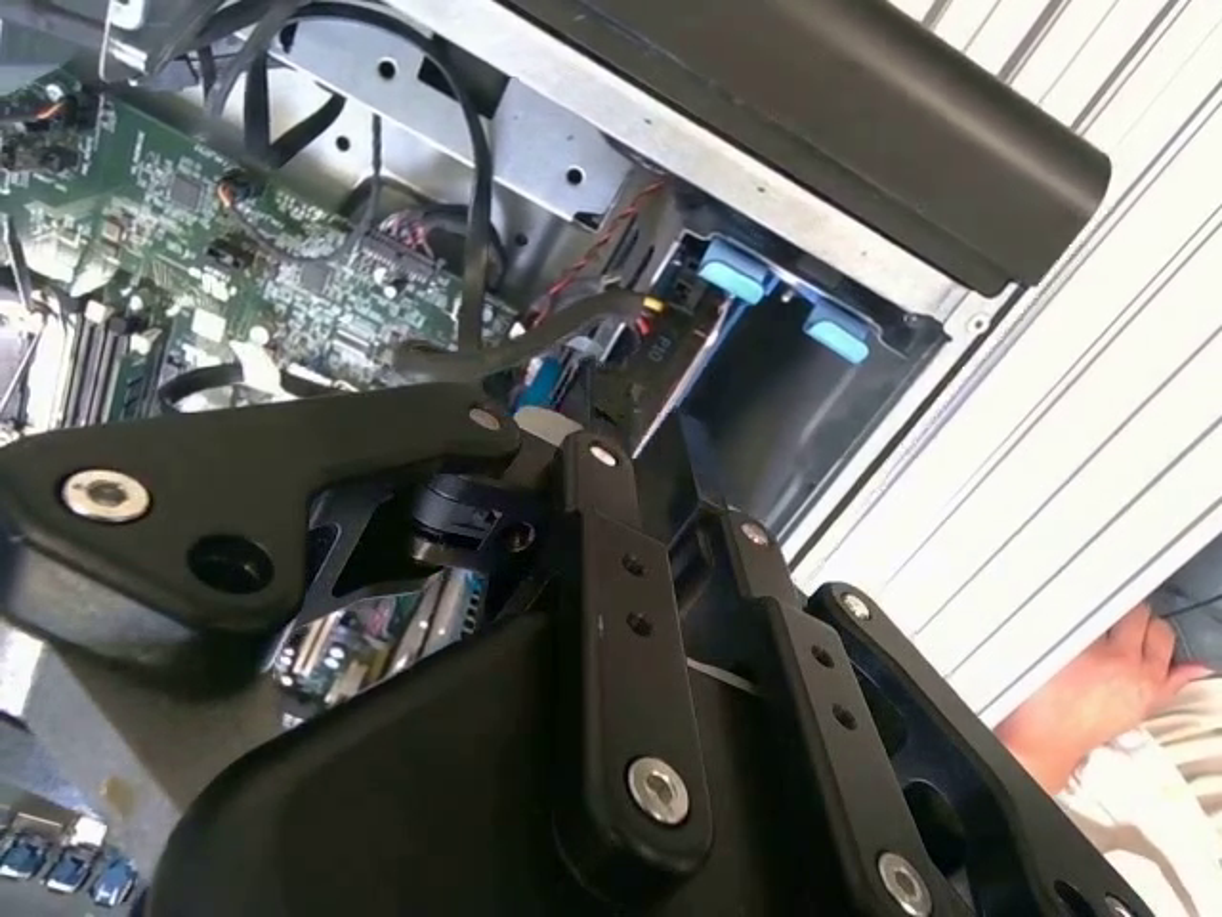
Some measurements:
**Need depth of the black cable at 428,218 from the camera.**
11.9 inches

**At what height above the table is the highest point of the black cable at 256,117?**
3.6 inches

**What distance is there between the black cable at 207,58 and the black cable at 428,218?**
4.5 inches

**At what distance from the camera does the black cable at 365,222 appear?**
12.4 inches

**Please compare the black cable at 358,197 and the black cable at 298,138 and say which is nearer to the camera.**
the black cable at 298,138

